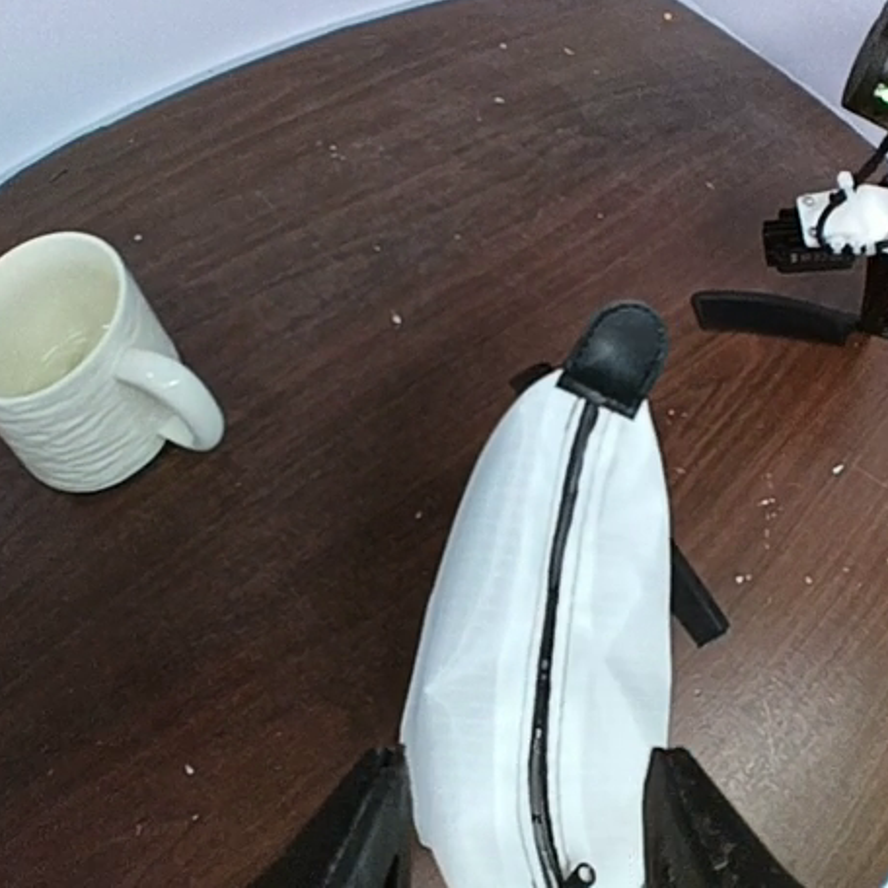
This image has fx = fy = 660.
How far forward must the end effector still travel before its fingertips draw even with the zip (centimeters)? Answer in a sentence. The zip lies ahead of the gripper tips, along the gripper axis, by 4.7 centimeters.
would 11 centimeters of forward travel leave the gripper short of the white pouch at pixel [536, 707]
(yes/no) no
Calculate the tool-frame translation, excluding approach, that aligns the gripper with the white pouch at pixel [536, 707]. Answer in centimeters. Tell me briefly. Move the gripper 0.3 centimeters right and 7.4 centimeters down.
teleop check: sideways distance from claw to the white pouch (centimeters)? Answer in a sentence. Centering the tool tip on the white pouch calls for a sideways translation of 0.3 centimeters right.
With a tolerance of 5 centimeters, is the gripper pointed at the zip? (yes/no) no
